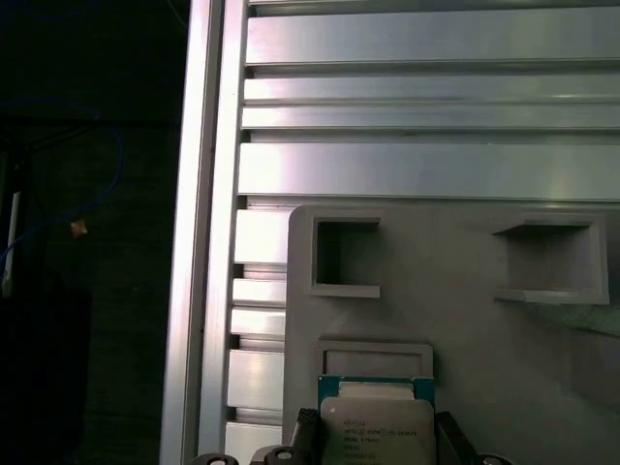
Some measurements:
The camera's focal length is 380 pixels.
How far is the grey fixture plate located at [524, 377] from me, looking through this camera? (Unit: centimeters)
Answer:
About 19.3 centimeters from the camera.
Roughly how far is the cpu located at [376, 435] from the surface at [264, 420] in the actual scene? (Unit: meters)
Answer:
Looks like 0.108 meters.
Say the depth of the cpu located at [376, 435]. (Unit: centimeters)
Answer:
The depth is 12.1 centimeters.
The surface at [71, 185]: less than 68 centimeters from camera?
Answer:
no
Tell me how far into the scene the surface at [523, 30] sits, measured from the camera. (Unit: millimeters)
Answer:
About 212 millimeters from the camera.
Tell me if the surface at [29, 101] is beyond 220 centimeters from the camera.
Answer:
no
